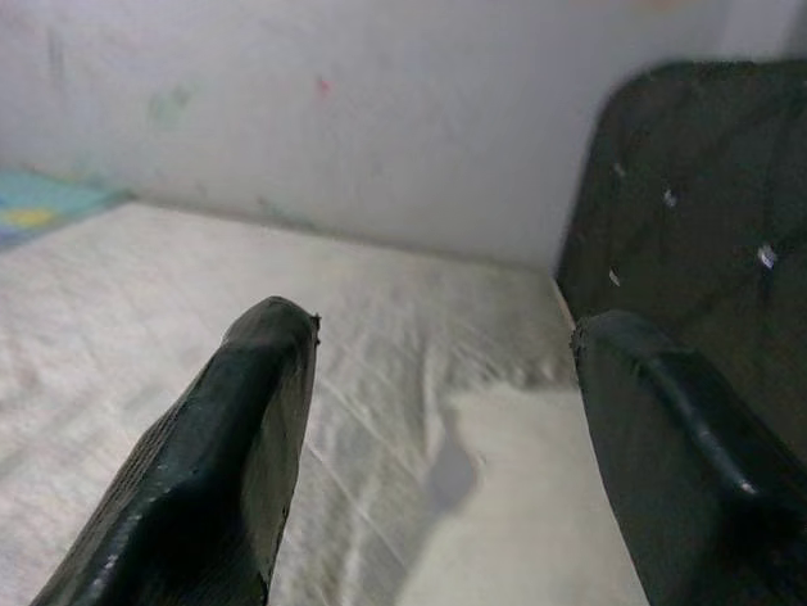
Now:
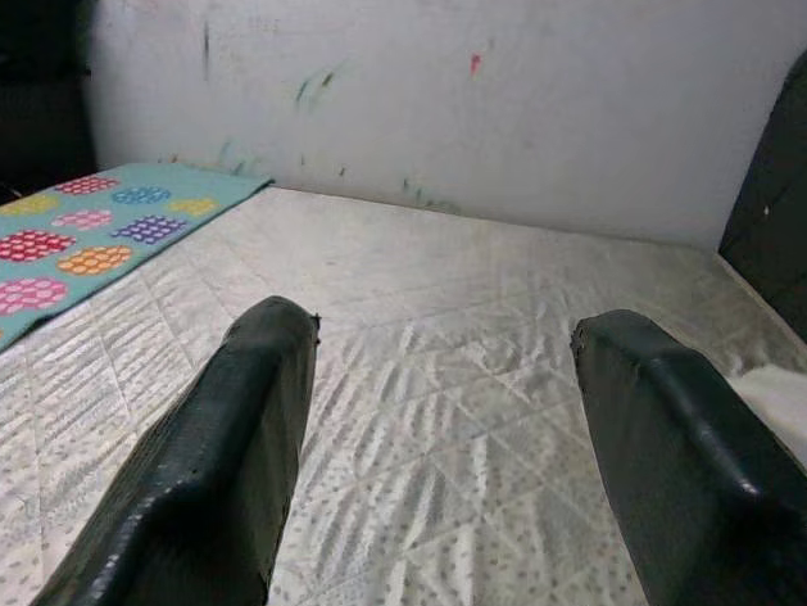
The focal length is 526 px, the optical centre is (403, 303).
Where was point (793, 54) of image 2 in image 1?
[604, 96]
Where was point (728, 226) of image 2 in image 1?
[561, 252]
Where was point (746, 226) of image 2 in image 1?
[570, 252]
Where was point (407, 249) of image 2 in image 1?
[239, 266]
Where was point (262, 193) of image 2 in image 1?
[119, 206]
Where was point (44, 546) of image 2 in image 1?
out of view
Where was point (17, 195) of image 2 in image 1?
out of view
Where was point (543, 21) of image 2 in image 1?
[384, 51]
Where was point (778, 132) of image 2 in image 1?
[593, 166]
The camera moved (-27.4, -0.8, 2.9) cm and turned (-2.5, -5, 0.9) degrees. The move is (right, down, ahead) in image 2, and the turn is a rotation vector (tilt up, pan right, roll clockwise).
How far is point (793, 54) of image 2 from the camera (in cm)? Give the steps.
Match in image 1: (604, 96)
Lens distortion: small
Corrected for the turn = (604, 96) rotated by (2.5, 5, -0.9) degrees = (659, 57)
Parallax in x = 659 - 793 = -134 px
Pixels from centre = 659 - 403 = 256 px
Depth = (focal length × move right - pixels from centre × move ahead) / parallax = (526 × (-27.4) - 256 × 2.9) / (-134) = (-14412.4 - 742.4) / (-134) = -15154.8 / (-134) = 113.1 cm
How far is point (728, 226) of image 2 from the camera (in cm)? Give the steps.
Match in image 1: (561, 252)
Lens distortion: small
Corrected for the turn = (561, 252) rotated by (2.5, 5, -0.9) degrees = (613, 224)
Parallax in x = 613 - 728 = -115 px
Pixels from centre = 613 - 403 = 210 px
Depth = (focal length × move right - pixels from centre × move ahead) / parallax = (526 × (-27.4) - 210 × 2.9) / (-115) = (-14412.4 - 609) / (-115) = -15021.4 / (-115) = 130.6 cm
